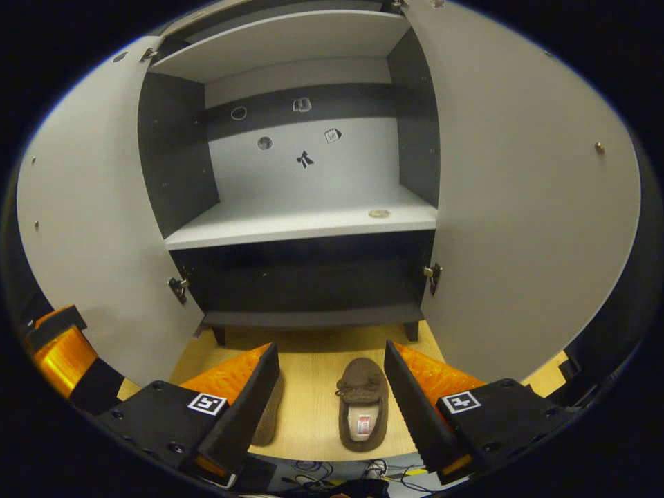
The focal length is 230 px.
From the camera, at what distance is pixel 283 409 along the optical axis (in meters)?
0.299

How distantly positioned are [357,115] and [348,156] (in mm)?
129

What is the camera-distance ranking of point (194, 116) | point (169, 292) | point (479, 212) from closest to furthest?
point (479, 212) < point (169, 292) < point (194, 116)

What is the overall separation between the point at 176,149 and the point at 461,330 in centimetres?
64.9

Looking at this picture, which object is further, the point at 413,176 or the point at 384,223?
the point at 413,176

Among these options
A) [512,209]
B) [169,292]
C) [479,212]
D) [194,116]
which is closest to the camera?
[512,209]

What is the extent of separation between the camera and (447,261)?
0.283 meters

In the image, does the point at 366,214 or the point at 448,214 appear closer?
the point at 448,214

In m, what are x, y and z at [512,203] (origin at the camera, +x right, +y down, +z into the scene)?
(0.166, -0.048, 0.147)

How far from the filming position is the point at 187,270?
0.378 meters

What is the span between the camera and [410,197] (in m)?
0.422

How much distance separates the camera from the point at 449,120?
20.5cm

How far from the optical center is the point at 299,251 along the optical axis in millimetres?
604

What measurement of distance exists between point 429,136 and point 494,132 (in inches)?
7.05

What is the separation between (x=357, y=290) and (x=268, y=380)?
36.7 cm

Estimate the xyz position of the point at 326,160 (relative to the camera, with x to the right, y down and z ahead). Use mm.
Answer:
(-14, -253, 512)

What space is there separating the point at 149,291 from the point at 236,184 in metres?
0.396

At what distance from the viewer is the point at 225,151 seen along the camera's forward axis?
0.487 metres

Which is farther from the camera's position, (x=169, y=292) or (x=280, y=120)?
(x=280, y=120)

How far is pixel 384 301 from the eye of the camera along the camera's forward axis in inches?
16.62

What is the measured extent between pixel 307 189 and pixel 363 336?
440 millimetres

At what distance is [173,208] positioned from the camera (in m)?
0.360

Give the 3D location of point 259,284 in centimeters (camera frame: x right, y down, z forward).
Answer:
(-17.5, 9.8, 50.8)
